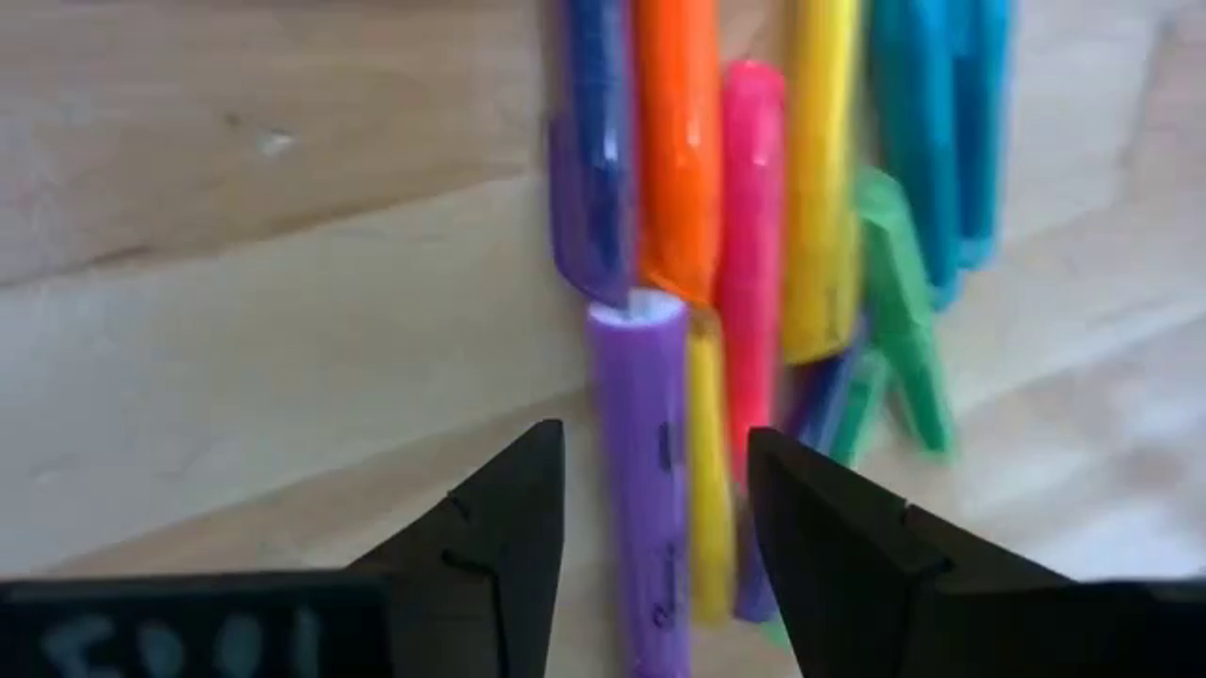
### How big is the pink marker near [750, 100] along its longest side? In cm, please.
8.9 centimeters

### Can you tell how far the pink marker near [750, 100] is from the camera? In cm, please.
10.4 centimeters

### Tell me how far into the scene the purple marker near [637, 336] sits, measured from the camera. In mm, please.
107 millimeters

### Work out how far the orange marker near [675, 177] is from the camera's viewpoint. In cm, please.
10.3 centimeters

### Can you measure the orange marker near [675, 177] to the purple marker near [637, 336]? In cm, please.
2.8 centimeters

